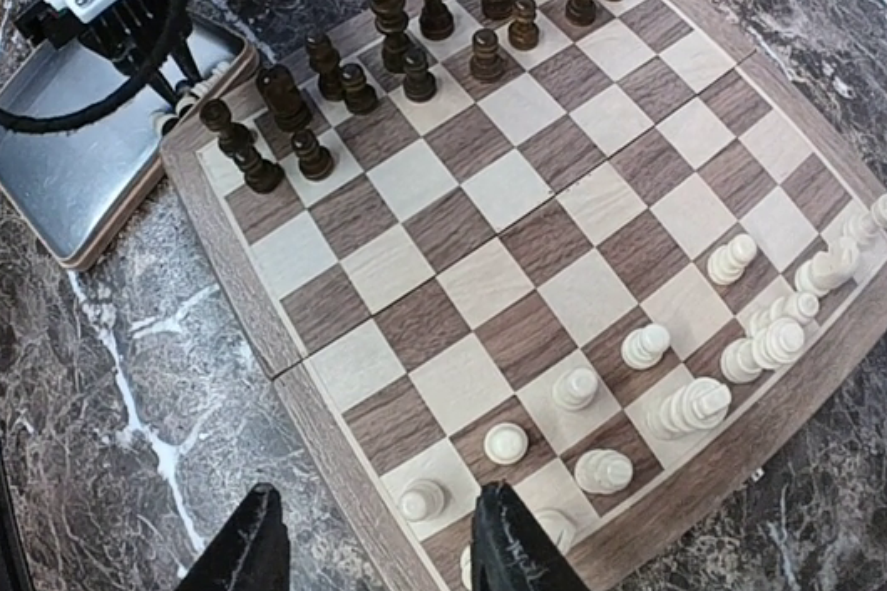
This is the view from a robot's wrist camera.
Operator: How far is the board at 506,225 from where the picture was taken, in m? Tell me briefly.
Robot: Roughly 0.236 m from the viewpoint.
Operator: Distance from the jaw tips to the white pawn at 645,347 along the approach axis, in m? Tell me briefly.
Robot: 0.084 m in the pointing direction.
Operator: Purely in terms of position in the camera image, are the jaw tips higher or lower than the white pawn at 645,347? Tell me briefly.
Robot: In the camera image, the jaw tips appear lower than the white pawn at 645,347.
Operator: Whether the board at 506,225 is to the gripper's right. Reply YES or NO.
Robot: YES
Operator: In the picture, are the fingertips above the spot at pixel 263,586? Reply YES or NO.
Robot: YES.
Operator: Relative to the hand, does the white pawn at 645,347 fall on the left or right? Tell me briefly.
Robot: The white pawn at 645,347? right.
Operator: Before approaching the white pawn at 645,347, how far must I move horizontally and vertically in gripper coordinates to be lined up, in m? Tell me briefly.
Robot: Go 0.093 m to the right and 0.033 m down.
